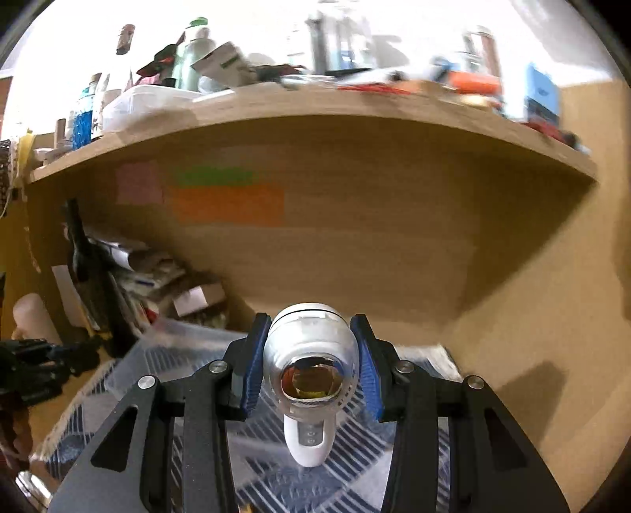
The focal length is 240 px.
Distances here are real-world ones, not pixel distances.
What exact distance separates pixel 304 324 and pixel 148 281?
1.159ft

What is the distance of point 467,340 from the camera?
316mm

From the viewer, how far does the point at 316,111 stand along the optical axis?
11.4cm

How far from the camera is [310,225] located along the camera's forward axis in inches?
14.26

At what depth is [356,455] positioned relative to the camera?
0.721 feet

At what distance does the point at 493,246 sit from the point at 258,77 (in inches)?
13.46

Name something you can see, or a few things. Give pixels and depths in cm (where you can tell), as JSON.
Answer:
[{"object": "wooden shelf", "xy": [316, 110], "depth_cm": 11.5}, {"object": "wooden side wall", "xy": [532, 336]}]

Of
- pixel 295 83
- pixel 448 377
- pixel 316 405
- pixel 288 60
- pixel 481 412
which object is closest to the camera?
pixel 481 412

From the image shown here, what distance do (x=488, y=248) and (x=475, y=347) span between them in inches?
5.85

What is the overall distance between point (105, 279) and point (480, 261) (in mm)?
598

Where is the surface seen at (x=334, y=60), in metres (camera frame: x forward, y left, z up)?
(0.229, -0.032, 0.254)

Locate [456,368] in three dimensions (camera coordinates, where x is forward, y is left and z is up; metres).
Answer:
(0.315, -0.238, -0.171)

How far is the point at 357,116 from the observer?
117 millimetres

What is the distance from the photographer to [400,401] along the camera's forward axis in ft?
0.208

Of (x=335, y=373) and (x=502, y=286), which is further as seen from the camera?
(x=502, y=286)

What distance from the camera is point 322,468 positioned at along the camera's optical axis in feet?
0.674

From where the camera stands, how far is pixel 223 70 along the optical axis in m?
0.102

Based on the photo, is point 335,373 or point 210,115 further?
point 210,115
